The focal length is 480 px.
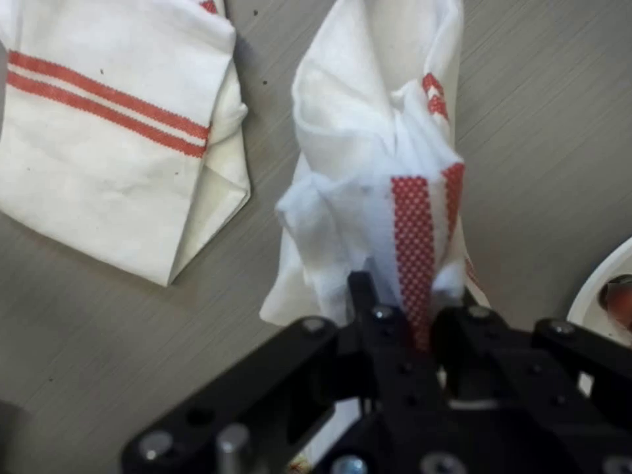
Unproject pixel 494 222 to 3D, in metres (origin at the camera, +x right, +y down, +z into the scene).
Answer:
(0.153, -0.012, 0.416)

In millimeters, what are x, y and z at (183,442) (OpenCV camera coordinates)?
(-23, 35, 82)

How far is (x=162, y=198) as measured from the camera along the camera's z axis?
1.189ft

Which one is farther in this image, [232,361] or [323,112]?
[232,361]

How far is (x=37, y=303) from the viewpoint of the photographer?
0.41 meters

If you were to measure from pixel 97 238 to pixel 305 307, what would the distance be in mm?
248

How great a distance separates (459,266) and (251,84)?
257mm

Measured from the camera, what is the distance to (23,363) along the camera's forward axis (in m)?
0.44

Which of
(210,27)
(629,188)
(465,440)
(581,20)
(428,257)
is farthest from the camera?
(629,188)

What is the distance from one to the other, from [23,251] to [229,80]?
0.23 metres

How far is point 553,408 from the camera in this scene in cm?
8.8

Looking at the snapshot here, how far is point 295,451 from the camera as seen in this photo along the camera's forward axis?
10.7 cm

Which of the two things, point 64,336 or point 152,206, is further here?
point 64,336

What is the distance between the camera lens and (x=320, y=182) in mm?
157

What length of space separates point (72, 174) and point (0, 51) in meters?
0.09

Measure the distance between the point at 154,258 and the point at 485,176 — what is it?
27.4 cm

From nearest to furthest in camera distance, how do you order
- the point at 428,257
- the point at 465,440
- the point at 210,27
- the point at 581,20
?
the point at 465,440 → the point at 428,257 → the point at 210,27 → the point at 581,20

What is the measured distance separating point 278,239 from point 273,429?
0.31m

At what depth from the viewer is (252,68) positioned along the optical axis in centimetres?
34.6

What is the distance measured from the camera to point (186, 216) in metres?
0.37

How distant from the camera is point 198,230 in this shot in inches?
15.32

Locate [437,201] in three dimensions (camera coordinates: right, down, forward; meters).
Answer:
(0.034, -0.010, 0.135)

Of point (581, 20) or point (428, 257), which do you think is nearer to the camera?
point (428, 257)
